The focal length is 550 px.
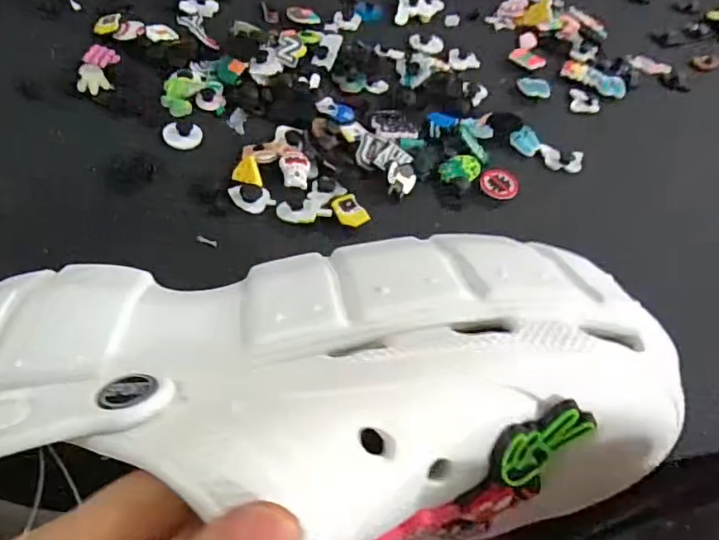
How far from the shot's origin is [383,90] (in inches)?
17.64

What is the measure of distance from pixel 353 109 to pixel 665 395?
297 millimetres

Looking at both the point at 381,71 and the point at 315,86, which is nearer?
the point at 315,86

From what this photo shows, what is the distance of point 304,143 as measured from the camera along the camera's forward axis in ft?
1.240

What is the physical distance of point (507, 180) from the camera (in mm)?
398

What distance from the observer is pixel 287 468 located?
119 millimetres

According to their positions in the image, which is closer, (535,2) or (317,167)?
(317,167)

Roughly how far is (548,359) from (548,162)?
1.026 ft

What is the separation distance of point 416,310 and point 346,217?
0.184 m

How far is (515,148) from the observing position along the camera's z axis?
1.421 ft

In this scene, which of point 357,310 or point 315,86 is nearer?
point 357,310

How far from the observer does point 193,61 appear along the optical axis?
41.1 cm

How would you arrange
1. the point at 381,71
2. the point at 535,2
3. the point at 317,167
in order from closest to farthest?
the point at 317,167, the point at 381,71, the point at 535,2

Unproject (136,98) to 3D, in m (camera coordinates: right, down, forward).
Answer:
(-0.160, -0.122, 0.378)

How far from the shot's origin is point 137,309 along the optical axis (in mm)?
169

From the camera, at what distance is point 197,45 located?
42.8cm

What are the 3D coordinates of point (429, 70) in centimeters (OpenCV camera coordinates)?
(5.1, -15.7, 45.7)

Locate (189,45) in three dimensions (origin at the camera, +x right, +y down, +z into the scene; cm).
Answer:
(-13.6, -17.7, 42.6)

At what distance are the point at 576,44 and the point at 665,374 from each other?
1.475 ft

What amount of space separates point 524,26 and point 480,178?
9.33 inches

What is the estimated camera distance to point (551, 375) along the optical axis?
15.0 centimetres

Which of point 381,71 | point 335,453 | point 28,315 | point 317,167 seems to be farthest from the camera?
point 381,71

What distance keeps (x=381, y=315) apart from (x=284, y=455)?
0.057m
